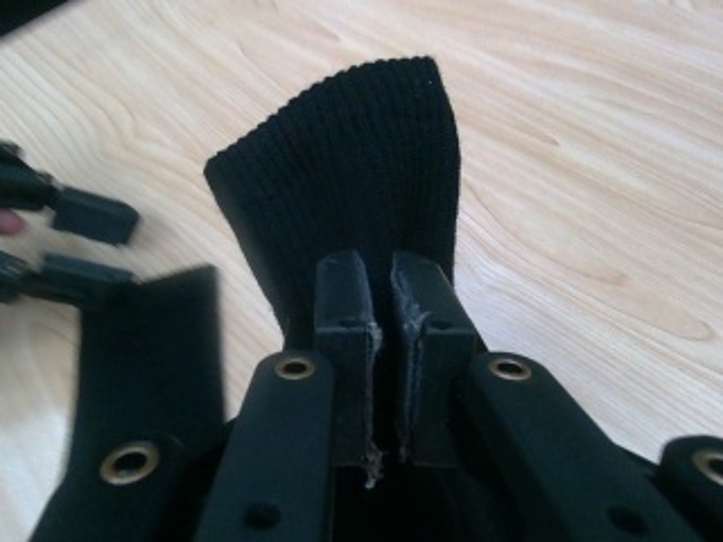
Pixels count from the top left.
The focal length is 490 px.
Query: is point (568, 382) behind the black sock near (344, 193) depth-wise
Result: yes
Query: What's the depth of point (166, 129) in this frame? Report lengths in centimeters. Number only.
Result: 32
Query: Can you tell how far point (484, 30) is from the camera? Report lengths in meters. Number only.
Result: 0.35
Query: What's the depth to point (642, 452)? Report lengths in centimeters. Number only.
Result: 20
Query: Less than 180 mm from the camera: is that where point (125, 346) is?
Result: no
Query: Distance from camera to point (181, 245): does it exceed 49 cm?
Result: no
